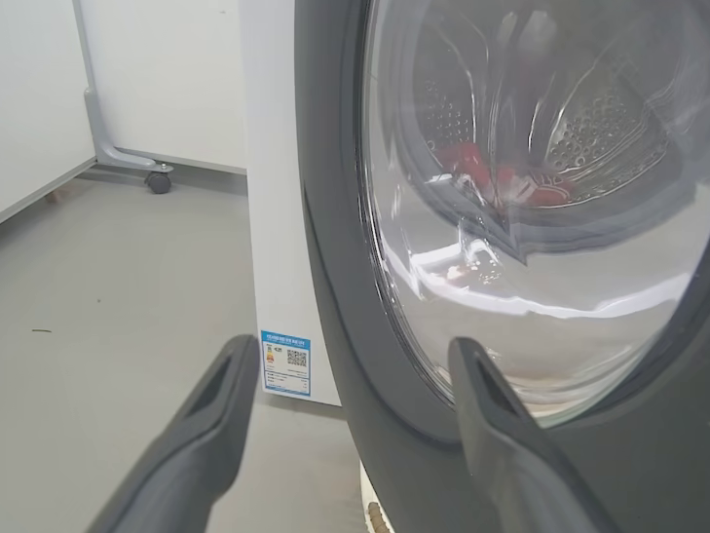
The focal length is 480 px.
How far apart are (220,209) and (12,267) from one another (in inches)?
16.03

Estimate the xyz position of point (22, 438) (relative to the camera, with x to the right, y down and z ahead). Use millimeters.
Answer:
(-395, 206, 563)

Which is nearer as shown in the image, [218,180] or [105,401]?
[105,401]

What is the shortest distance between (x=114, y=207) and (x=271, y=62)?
0.808m

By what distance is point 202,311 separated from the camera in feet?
2.567

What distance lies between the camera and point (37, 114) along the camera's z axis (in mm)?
940

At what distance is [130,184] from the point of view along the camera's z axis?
3.790 feet

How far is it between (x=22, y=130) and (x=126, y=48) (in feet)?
0.853

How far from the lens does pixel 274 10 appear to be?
14.55 inches

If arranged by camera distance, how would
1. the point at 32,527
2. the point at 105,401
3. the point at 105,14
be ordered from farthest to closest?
the point at 105,14
the point at 105,401
the point at 32,527

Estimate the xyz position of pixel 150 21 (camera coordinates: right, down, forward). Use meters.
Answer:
(-0.403, -0.482, 0.941)

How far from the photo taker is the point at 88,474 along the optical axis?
0.531 meters

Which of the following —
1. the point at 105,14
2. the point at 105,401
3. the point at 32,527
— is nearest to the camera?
the point at 32,527

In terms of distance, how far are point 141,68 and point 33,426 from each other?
74.0cm

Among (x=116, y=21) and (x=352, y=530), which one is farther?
(x=116, y=21)

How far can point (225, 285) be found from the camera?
0.842m

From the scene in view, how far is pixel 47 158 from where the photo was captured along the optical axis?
985 millimetres

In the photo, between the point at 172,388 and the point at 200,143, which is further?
the point at 200,143

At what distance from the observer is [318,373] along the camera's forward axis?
578mm

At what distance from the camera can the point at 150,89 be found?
1020 mm

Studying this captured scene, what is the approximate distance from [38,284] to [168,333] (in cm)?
28.0

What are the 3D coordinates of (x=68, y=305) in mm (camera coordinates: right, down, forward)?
(-464, 64, 776)

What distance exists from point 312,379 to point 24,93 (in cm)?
80.4
